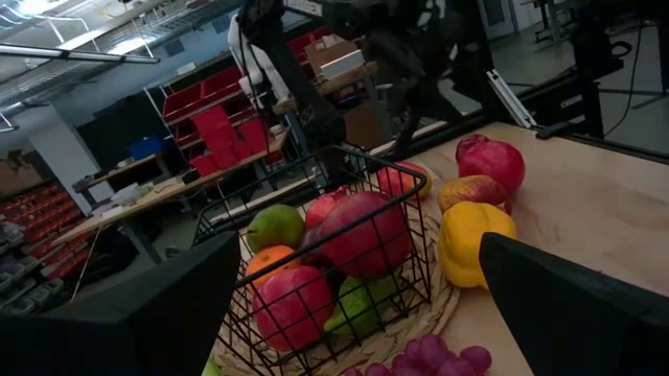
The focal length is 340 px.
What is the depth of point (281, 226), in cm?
44.4
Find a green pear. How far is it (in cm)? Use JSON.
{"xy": [277, 224], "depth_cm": 44.3}
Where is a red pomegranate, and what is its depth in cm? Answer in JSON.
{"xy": [300, 280], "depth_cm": 30.9}
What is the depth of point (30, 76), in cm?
434.6
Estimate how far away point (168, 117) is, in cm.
380.0
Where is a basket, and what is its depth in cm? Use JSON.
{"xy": [412, 291], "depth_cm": 34.7}
